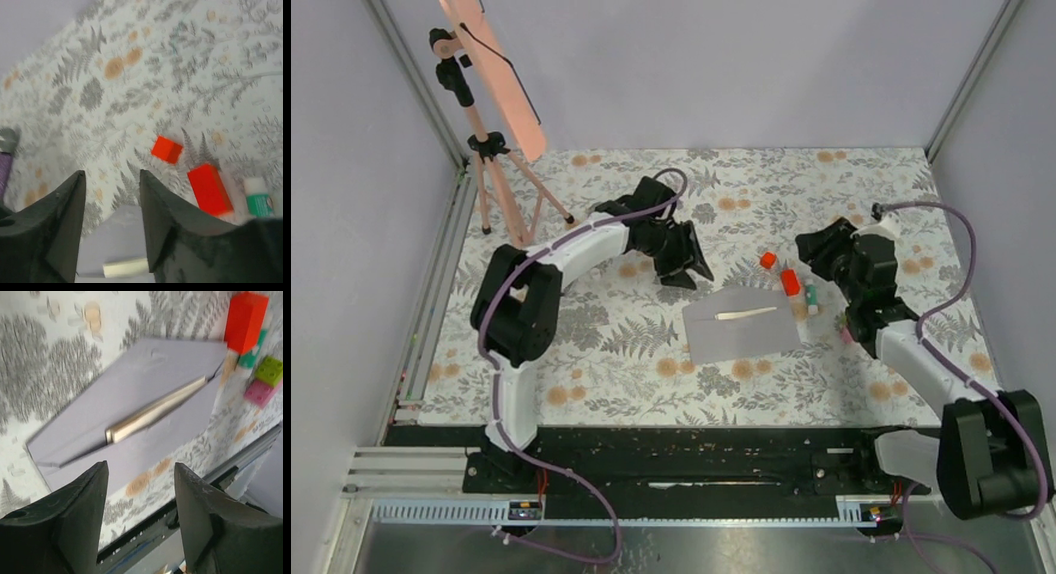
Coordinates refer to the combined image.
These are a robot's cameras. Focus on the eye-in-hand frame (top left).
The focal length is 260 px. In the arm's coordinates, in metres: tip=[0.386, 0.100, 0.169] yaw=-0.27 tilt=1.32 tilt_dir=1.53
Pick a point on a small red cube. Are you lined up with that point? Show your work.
Small red cube: pixel (166, 149)
Spot straight below the gripper: (207, 200)
Offset right in the image ≈ -0.039 m
Offset up in the image ≈ 0.062 m
Image right, in the arm's axes = (cos(yaw), sin(yaw)) = (cos(-0.27), sin(-0.27)) = (0.964, -0.267)
Image up, in the arm's axes = (-sin(yaw), cos(yaw)) = (0.267, 0.964)
Move = offset right · image right + offset up · image up = -0.039 · (0.964, -0.267) + 0.062 · (0.267, 0.964) = (-0.021, 0.070) m
Target = tip + move = (0.386, 0.100) + (-0.021, 0.070) = (0.365, 0.170) m
Length of the move = √((-0.021)² + 0.070²) = 0.073 m
Lined up (within 0.02 m)? 0.073 ≥ 0.02, so no
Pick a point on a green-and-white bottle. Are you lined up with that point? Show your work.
Green-and-white bottle: pixel (259, 197)
Spot straight below the gripper: (207, 200)
Offset right in the image ≈ 0.045 m
Offset up in the image ≈ 0.000 m
Image right, in the arm's axes = (cos(yaw), sin(yaw)) = (cos(-0.27), sin(-0.27)) = (0.964, -0.267)
Image up, in the arm's axes = (-sin(yaw), cos(yaw)) = (0.267, 0.964)
Move = offset right · image right + offset up · image up = 0.045 · (0.964, -0.267) + 0.000 · (0.267, 0.964) = (0.043, -0.012) m
Target = tip + move = (0.386, 0.100) + (0.043, -0.012) = (0.429, 0.088) m
Length of the move = √(0.043² + (-0.012)²) = 0.045 m
Lined up (within 0.02 m)? 0.045 ≥ 0.02, so no
